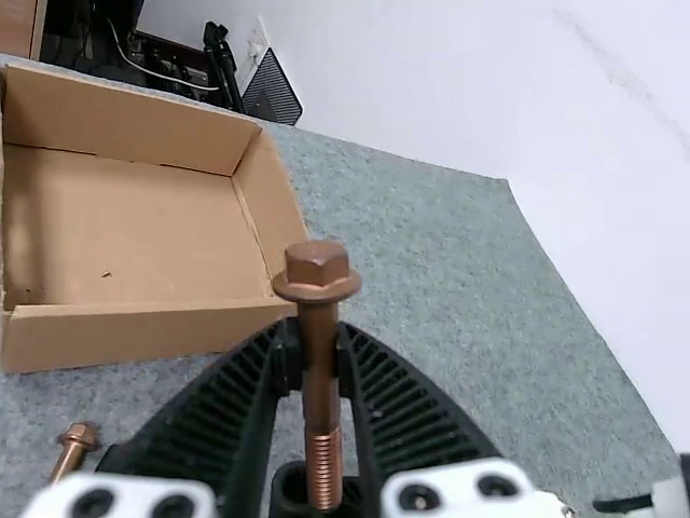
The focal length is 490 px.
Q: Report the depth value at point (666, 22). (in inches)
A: 23.4 inches
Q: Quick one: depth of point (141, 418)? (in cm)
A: 29.8 centimetres
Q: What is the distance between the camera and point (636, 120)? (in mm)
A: 625 millimetres
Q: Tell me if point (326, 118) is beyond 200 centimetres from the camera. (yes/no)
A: No
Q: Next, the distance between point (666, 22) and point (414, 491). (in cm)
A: 72.8 centimetres
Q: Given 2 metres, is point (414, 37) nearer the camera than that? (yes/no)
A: Yes
